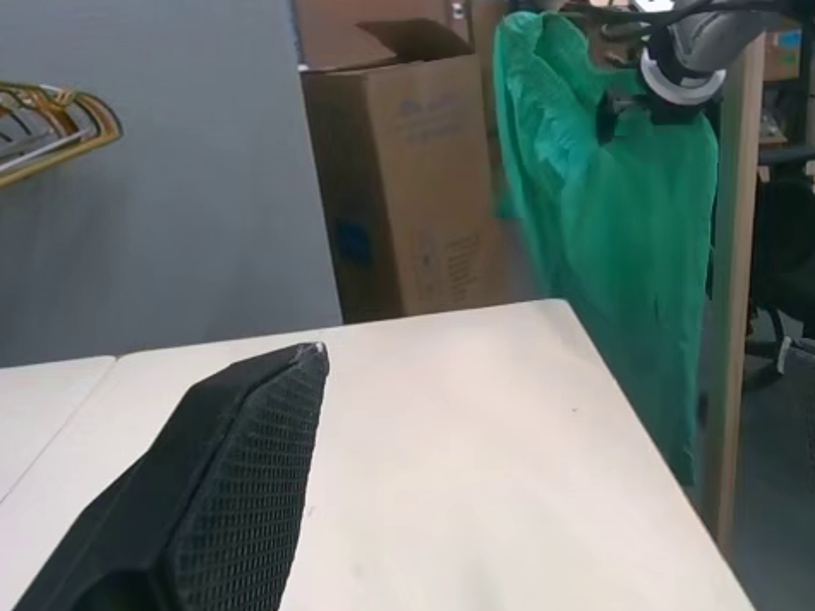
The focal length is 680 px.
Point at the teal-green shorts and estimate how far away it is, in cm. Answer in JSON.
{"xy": [616, 230], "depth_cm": 63.5}
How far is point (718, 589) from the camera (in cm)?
27.8
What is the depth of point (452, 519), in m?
0.337
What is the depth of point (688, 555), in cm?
29.7
